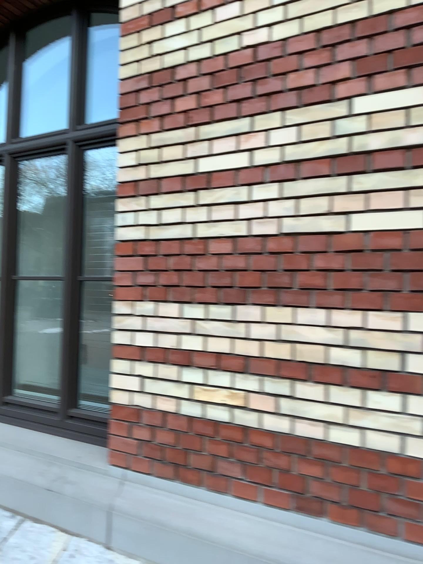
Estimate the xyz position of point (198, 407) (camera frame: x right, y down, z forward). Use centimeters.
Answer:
(-5, 56, 197)

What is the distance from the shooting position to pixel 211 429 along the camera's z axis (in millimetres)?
1938

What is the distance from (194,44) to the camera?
2027 mm

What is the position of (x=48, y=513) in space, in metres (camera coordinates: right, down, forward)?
(-0.79, 1.15, 2.26)

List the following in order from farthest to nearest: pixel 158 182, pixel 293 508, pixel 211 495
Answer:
1. pixel 158 182
2. pixel 211 495
3. pixel 293 508

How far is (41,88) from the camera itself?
314 centimetres

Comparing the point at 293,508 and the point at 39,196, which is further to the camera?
the point at 39,196

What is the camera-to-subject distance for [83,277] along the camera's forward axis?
2.74 m

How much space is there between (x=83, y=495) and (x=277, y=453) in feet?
3.17

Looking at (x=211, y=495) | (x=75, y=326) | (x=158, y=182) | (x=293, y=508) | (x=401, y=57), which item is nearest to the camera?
(x=401, y=57)

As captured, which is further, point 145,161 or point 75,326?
point 75,326

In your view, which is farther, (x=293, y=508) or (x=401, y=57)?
(x=293, y=508)

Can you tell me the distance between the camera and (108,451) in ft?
7.25

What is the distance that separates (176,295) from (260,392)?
1.80 feet

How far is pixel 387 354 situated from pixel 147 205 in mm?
1205

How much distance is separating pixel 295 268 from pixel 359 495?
33.0 inches

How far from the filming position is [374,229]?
5.41ft

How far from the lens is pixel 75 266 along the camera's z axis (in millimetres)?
2672

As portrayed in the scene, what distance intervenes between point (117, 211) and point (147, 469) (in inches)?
46.6

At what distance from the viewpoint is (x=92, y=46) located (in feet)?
9.33

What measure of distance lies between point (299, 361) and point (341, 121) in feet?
2.98

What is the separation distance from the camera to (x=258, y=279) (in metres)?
1.86

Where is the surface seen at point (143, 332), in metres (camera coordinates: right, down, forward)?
(-0.31, 0.26, 2.13)
